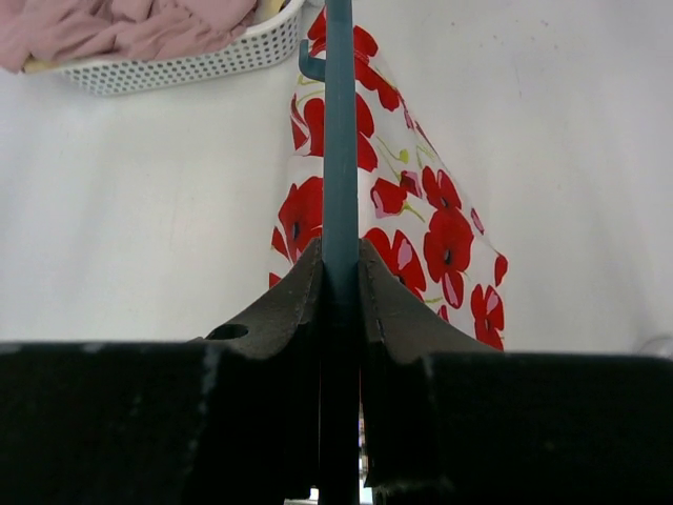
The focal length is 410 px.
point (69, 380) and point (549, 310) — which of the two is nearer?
point (69, 380)

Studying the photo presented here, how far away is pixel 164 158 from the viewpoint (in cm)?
53.0

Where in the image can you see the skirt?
(422, 231)

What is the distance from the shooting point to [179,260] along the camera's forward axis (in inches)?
18.95

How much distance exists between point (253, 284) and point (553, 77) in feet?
1.585

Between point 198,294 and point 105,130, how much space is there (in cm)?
27.1

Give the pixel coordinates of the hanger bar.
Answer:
(340, 158)

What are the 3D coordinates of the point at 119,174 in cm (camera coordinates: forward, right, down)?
(53.5, -30.4, -10.6)

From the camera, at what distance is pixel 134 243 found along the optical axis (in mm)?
496

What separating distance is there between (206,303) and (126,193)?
0.203m

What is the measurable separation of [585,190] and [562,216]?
0.047 m

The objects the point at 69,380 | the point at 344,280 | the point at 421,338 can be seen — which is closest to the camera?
the point at 69,380

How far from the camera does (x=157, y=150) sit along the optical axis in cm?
52.8

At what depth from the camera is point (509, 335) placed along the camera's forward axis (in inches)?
16.29

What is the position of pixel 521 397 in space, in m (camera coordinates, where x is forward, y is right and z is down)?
(0.038, 0.017, 0.014)

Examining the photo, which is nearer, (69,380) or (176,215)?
(69,380)

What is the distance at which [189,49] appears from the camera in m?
0.430

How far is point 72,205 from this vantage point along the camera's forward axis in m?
0.528

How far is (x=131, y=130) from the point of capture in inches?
20.90
